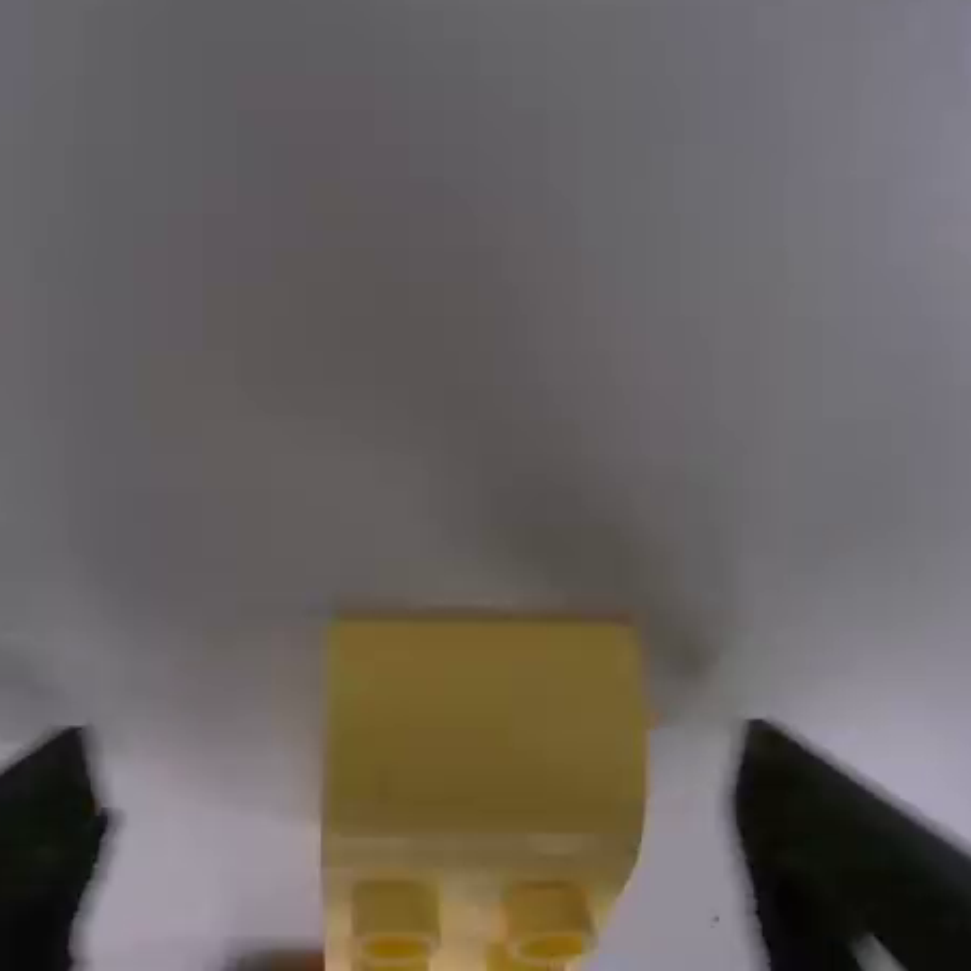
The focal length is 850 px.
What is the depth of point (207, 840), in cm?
12.0
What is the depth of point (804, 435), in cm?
7.1
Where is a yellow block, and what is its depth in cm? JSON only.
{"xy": [485, 746], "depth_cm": 8.2}
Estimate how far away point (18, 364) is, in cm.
6.5
